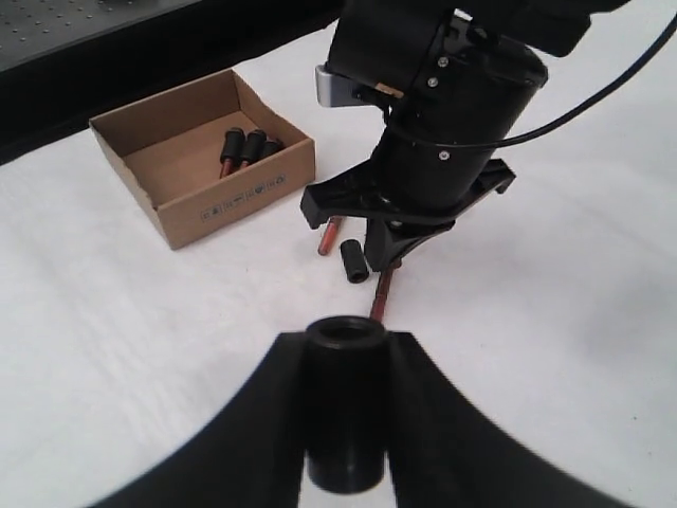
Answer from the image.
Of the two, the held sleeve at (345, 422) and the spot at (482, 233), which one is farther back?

spot at (482, 233)

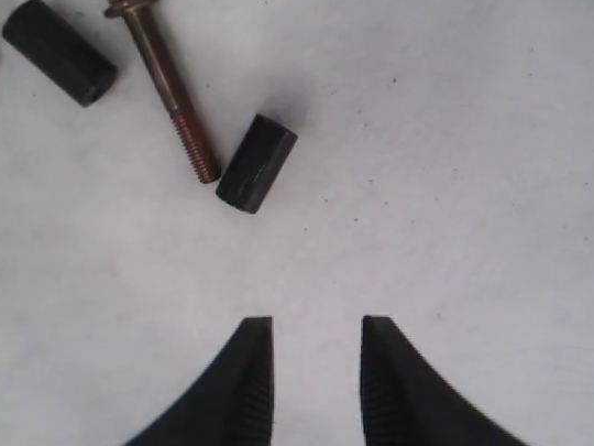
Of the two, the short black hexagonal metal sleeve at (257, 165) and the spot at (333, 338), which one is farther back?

spot at (333, 338)

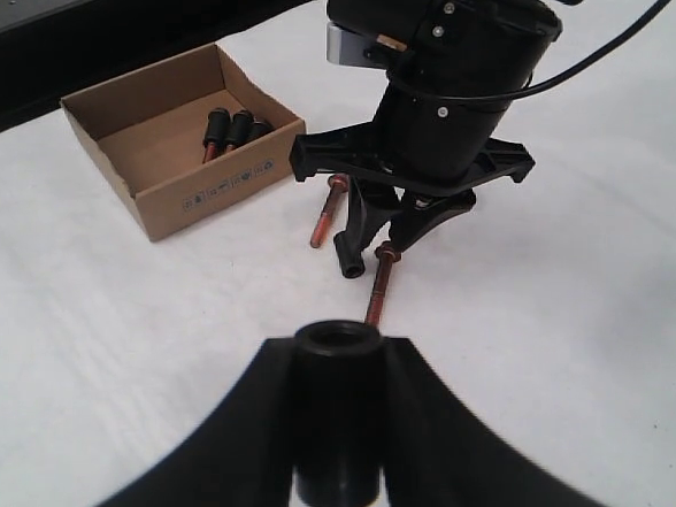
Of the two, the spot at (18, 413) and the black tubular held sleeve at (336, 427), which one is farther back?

spot at (18, 413)

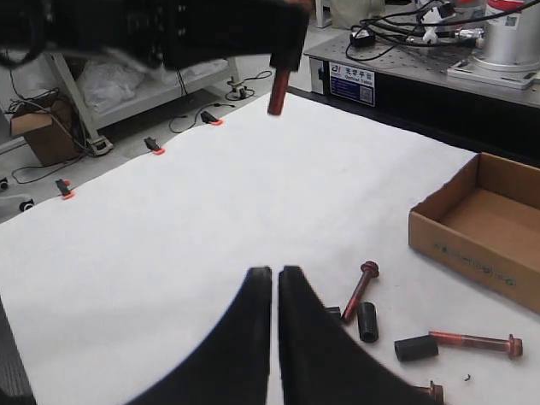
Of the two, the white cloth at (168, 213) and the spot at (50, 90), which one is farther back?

spot at (50, 90)

